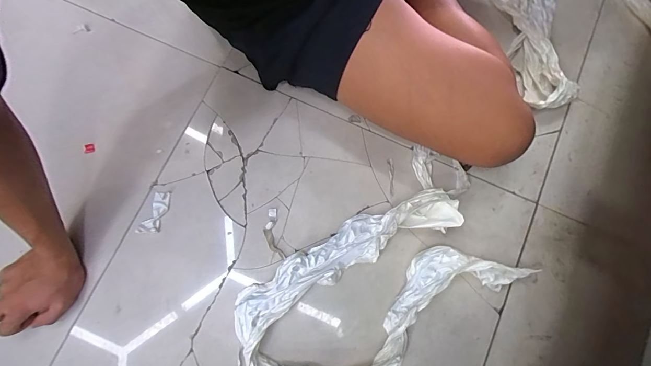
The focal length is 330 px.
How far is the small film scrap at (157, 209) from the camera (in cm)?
55.4
